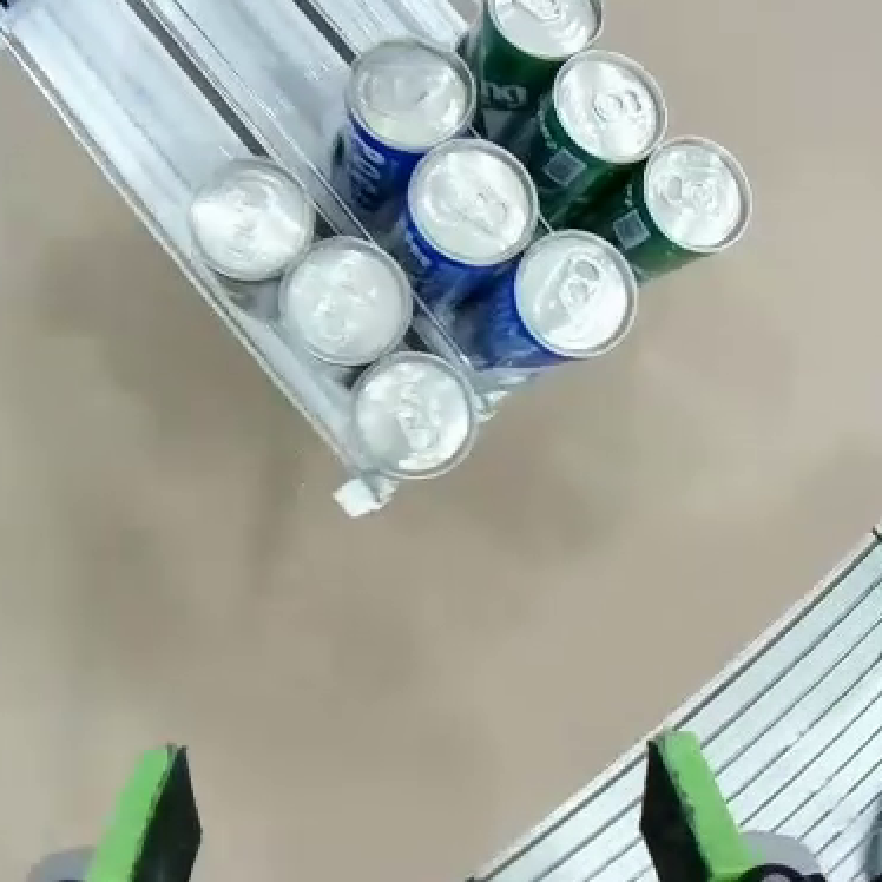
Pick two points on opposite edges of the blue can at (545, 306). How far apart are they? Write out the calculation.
Actual size ≈ 4.6 cm
Edge pixels: (513, 272), (591, 355)
Size in pixels = √((591 − 513)² + (355 − 272)²) = 114 px
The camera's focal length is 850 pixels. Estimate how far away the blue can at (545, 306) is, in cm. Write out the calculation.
Distance = focal length × actual size / size in pixels = 850 × 4.6 / 114 = 34.3 cm
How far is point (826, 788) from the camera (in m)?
0.668
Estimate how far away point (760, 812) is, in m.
0.659
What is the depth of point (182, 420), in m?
0.454
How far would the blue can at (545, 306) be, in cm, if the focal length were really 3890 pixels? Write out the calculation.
Distance = focal length × actual size / size in pixels = 3890 × 4.6 / 114 = 157.0 cm
